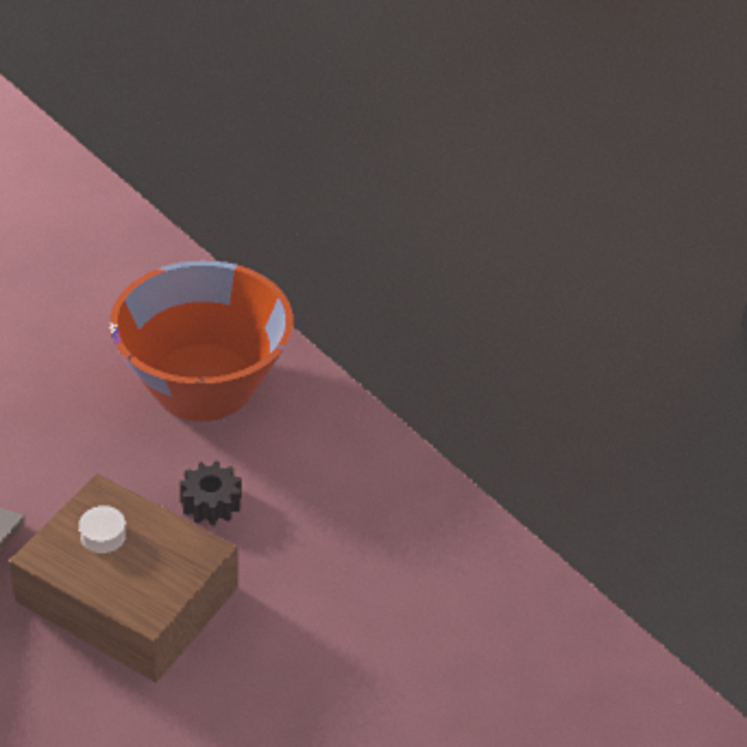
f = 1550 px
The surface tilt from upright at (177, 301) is 23 degrees.
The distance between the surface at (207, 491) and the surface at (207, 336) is 9 centimetres.
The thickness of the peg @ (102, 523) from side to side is 2 centimetres.
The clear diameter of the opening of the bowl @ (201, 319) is 8 centimetres.
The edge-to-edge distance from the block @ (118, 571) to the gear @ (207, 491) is 2 centimetres.
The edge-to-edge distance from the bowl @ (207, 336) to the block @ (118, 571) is 5 centimetres.
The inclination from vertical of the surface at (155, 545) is 90 degrees.
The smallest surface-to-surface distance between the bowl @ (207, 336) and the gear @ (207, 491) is 3 centimetres.
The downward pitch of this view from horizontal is 44 degrees.
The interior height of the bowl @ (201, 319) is 4 centimetres.
